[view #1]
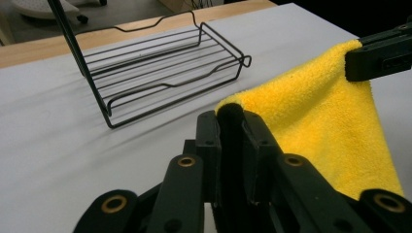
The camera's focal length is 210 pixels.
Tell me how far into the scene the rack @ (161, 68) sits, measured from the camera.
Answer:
0.329 m
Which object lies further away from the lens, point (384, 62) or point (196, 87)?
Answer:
Point (196, 87)
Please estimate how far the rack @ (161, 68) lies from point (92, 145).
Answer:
0.155 m
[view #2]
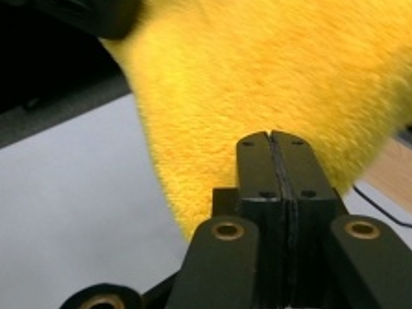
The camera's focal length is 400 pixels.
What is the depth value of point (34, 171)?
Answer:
0.457 m
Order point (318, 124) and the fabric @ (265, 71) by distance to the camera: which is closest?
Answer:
Point (318, 124)
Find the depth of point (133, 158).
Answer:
0.460 m
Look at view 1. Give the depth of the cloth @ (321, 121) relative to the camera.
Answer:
0.136 m
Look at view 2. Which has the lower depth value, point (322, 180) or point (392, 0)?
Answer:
Point (322, 180)
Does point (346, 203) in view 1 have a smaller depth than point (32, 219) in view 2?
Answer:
Yep
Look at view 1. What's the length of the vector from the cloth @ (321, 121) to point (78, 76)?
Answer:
0.309 m
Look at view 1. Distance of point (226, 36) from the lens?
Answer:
0.419 m
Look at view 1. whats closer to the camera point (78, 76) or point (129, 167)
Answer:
Point (129, 167)
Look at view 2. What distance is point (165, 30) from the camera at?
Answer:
0.171 m
